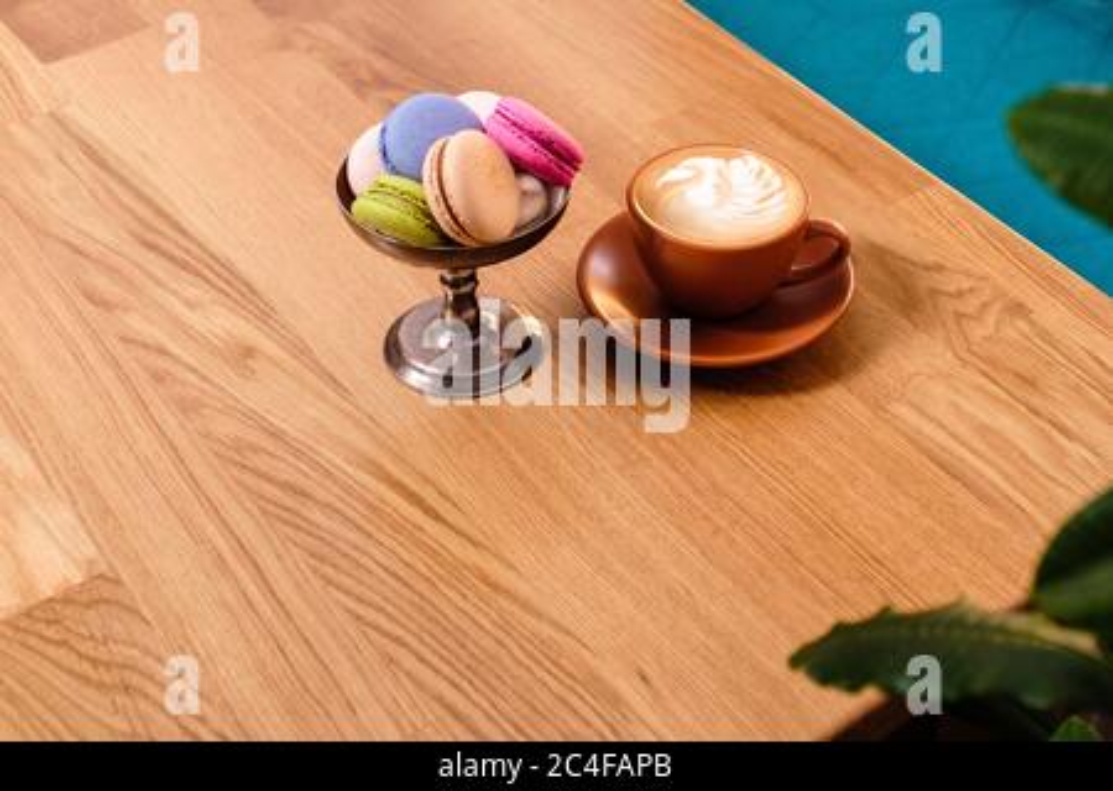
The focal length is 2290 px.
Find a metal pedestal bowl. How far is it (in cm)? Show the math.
Position in the image: (461, 315)
Endpoints: (345, 161), (495, 391)
Size in pixels = √((495 − 345)² + (391 − 161)²) = 275 px
Real size ≈ 13.8 cm
Depth = focal length × real size ÷ size in pixels = 2290 × 13.8 ÷ 275 = 114.9 cm
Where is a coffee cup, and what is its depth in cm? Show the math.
Position in the image: (728, 228)
Endpoints: (626, 203), (844, 258)
Size in pixels = √((844 − 626)² + (258 − 203)²) = 225 px
Real size ≈ 11.0 cm
Depth = focal length × real size ÷ size in pixels = 2290 × 11.0 ÷ 225 = 112.0 cm
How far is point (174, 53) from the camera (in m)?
1.365
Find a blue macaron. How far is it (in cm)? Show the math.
Position in the image: (421, 129)
Endpoints: (382, 156), (461, 102)
Size in pixels = √((461 − 382)² + (156 − 102)²) = 96 px
Real size ≈ 4.5 cm
Depth = focal length × real size ÷ size in pixels = 2290 × 4.5 ÷ 96 = 107.3 cm
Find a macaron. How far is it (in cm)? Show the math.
Position in the image: (471, 189)
Endpoints: (451, 137), (493, 243)
Size in pixels = √((493 − 451)² + (243 − 137)²) = 114 px
Real size ≈ 5.3 cm
Depth = focal length × real size ÷ size in pixels = 2290 × 5.3 ÷ 114 = 106.5 cm
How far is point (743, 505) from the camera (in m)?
1.069
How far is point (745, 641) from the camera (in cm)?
101.0
